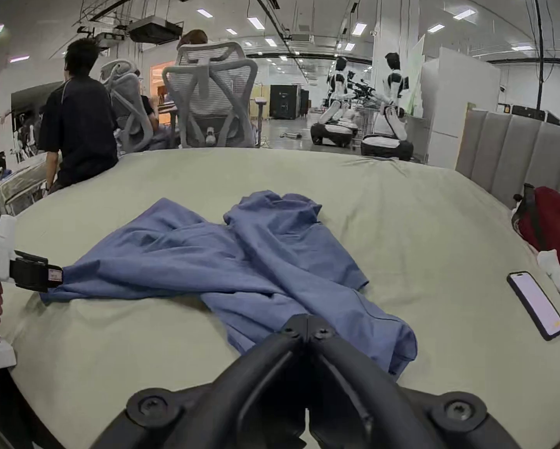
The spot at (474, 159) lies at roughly 70.3 cm from the camera.
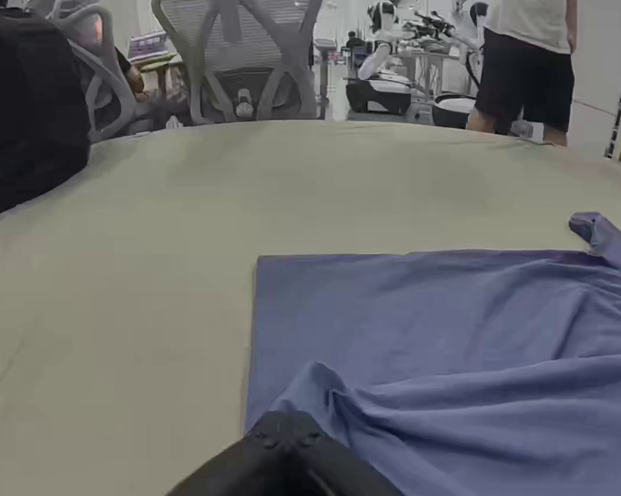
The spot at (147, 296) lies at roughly 31.7 cm from the camera.
